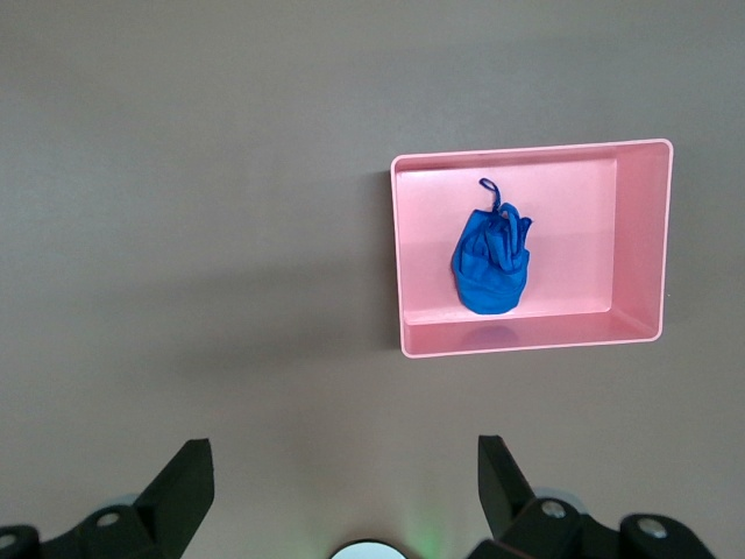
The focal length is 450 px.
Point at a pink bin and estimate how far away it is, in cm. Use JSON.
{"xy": [596, 198], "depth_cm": 60.9}
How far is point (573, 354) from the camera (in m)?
0.655
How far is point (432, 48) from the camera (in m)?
0.569
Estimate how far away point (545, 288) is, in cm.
63.6
